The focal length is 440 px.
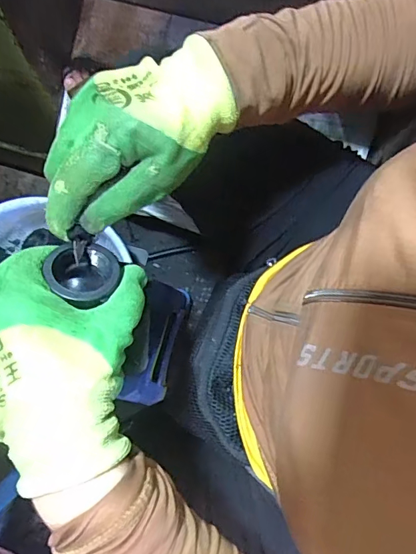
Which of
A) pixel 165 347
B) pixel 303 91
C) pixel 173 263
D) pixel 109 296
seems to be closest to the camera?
pixel 109 296

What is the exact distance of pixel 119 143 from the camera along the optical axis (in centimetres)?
25.0

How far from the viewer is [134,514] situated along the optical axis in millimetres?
225

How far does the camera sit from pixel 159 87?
0.263 m

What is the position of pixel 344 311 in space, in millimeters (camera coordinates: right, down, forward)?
(68, 17, 218)

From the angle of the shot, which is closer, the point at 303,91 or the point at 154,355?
the point at 303,91

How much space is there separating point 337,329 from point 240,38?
0.624 feet

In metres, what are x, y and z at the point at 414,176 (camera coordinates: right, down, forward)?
(0.105, -0.051, 0.224)

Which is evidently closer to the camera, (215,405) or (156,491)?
(156,491)

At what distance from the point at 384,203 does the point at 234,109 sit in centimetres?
11.2

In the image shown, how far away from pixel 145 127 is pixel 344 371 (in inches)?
6.68

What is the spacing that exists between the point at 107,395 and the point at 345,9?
0.974ft

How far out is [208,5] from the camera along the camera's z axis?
1.663 feet

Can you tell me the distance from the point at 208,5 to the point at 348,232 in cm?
39.9

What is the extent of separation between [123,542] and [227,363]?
198 mm

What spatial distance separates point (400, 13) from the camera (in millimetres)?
311

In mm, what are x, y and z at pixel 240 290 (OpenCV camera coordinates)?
(31, 13, 419)

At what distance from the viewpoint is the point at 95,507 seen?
221mm

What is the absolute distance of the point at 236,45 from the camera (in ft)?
0.900

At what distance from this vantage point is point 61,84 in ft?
2.843

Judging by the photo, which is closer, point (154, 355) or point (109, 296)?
point (109, 296)

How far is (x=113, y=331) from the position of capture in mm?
250

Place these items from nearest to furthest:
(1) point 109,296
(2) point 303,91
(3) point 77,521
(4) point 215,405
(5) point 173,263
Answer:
(3) point 77,521 < (1) point 109,296 < (2) point 303,91 < (4) point 215,405 < (5) point 173,263
